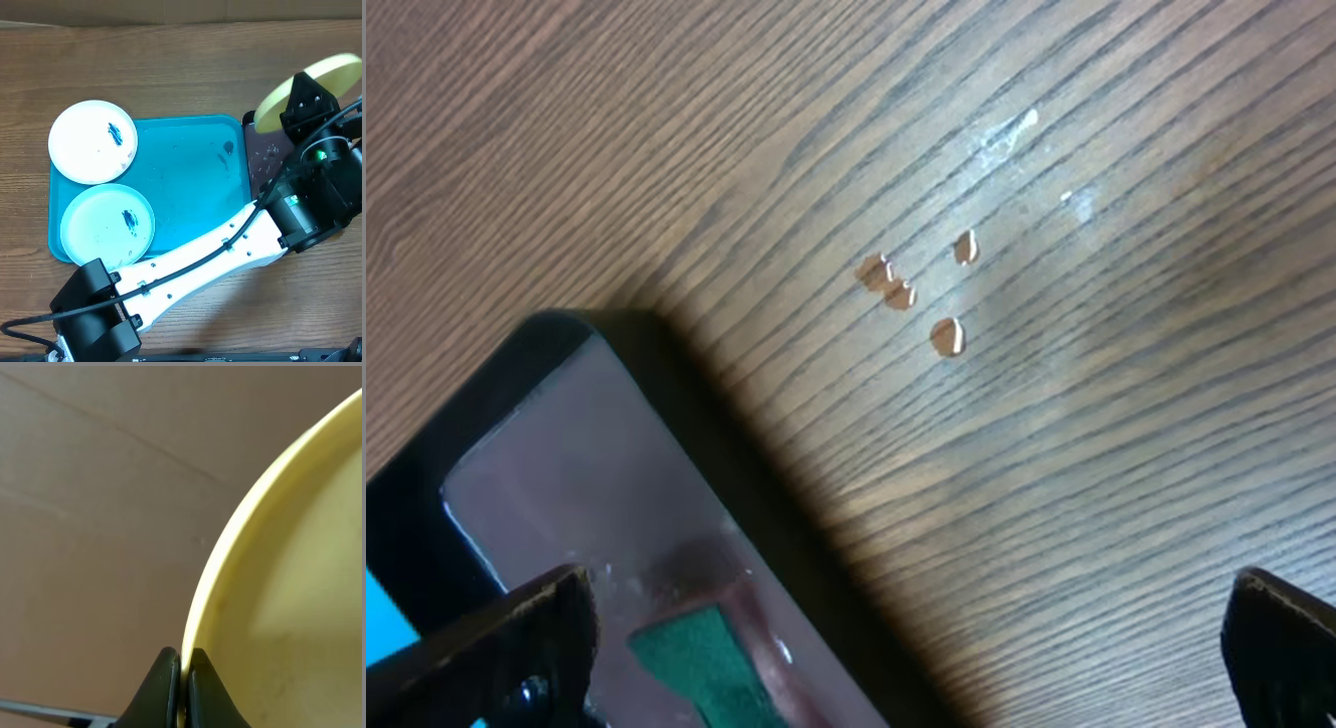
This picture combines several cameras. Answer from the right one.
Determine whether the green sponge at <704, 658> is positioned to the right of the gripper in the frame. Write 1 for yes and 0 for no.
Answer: 0
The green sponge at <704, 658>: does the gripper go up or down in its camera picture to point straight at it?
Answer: down
